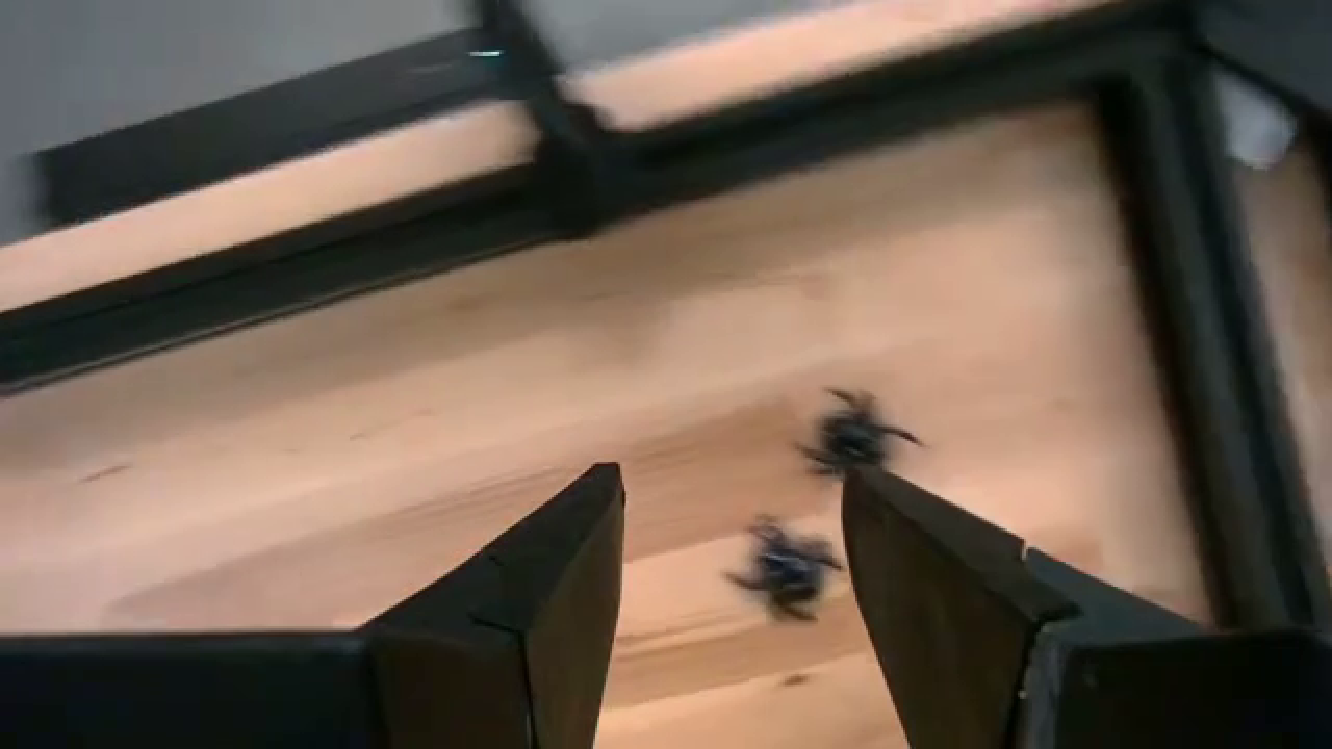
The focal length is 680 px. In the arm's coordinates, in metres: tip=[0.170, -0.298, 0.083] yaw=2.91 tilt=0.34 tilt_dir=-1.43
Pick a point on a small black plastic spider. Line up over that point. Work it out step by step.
Small black plastic spider: pixel (854, 429)
Going straight down, the gripper lands at: (754, 425)
Offset right in the image ≈ 0.028 m
Offset up in the image ≈ -0.001 m
Image right, in the arm's axes = (cos(yaw), sin(yaw)) = (cos(2.91), sin(2.91)) = (-0.973, 0.230)
Image up, in the arm's axes = (-sin(yaw), cos(yaw)) = (-0.230, -0.973)
Move = offset right · image right + offset up · image up = 0.028 · (-0.973, 0.230) + (-0.001) · (-0.230, -0.973) = (-0.027, 0.007) m
New position = tip + move = (0.170, -0.298) + (-0.027, 0.007) = (0.143, -0.291) m
Length of the move = √((-0.027)² + 0.007²) = 0.028 m
Lined up before moving (within 0.02 m)? 0.028 ≥ 0.02, so no
